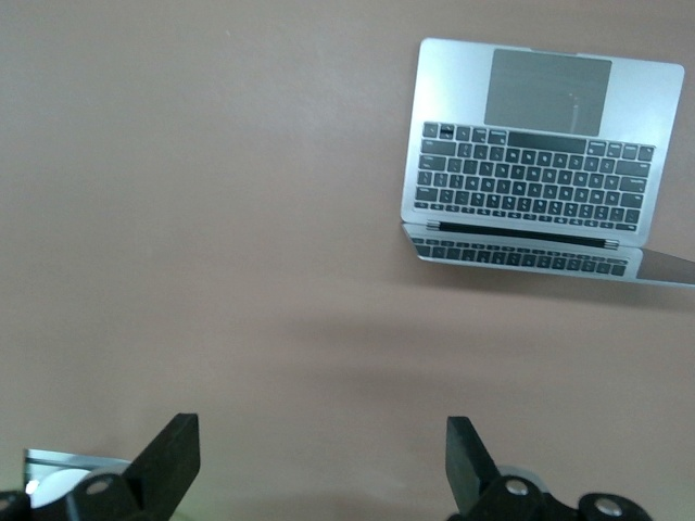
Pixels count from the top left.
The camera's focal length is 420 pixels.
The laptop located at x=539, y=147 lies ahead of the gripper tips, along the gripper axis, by 344 millimeters.
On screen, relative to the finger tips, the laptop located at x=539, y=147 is higher.
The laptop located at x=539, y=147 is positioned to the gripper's right.
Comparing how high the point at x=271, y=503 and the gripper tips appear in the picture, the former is lower.
